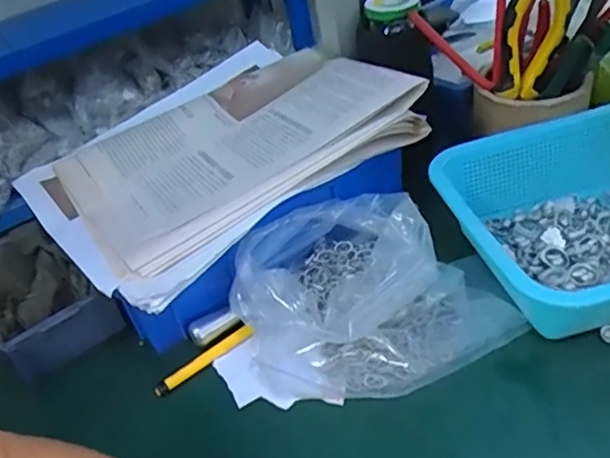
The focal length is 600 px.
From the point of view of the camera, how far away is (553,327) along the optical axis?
43.1 cm

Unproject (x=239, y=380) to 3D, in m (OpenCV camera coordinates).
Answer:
(-0.049, 0.113, 0.446)

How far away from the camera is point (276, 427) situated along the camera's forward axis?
16.62 inches

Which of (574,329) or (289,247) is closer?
(574,329)

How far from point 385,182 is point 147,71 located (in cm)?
151.3

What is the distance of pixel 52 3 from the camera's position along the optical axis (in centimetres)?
206.2

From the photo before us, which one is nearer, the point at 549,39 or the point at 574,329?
the point at 574,329

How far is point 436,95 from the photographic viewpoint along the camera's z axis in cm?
60.5

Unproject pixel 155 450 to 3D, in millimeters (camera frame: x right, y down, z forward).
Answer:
(-106, 157, 421)

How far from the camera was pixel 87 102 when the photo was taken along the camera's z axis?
6.630ft

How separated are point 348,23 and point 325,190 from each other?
0.559ft

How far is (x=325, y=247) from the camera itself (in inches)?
19.55

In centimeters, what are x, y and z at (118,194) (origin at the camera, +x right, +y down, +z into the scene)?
(-15.5, -2.9, 49.1)

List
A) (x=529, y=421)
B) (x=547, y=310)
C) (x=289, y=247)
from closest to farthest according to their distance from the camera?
(x=529, y=421) → (x=547, y=310) → (x=289, y=247)

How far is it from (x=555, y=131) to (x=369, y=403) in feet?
0.931

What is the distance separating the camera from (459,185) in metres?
0.509

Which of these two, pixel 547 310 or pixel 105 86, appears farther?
pixel 105 86

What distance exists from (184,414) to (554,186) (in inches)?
14.35

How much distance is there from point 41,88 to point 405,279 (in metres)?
2.299

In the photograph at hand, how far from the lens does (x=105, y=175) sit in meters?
0.505

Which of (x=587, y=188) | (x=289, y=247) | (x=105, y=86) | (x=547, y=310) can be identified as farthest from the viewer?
(x=105, y=86)

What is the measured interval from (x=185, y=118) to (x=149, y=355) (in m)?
0.216

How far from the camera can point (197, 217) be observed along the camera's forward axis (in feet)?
1.428
